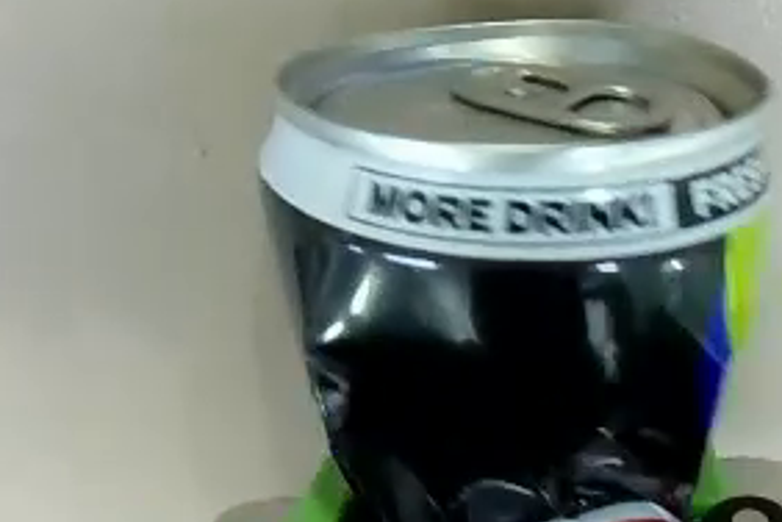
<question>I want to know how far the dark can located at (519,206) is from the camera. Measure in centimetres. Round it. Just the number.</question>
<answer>9</answer>
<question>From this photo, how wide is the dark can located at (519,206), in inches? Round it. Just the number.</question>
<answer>2</answer>
